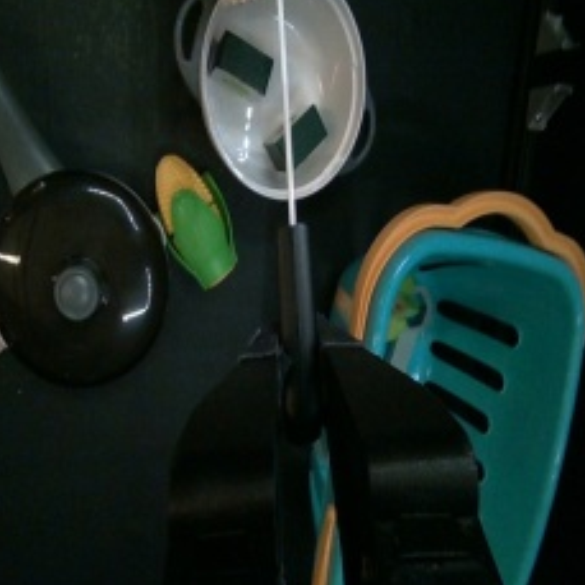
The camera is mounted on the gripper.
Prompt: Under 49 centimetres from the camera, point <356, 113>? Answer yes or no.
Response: yes

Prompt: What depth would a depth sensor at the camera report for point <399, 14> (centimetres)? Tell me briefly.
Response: Point <399, 14> is at a depth of 34.8 centimetres.

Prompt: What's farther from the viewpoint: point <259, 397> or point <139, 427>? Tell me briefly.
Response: In this photo, of point <259, 397> and point <139, 427>, the more distant one is point <139, 427>.

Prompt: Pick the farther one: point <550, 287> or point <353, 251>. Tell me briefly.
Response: In this photo, of point <550, 287> and point <353, 251>, the more distant one is point <353, 251>.

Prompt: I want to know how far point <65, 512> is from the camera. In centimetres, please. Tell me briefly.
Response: From where the picture was taken, point <65, 512> is about 31.5 centimetres away.

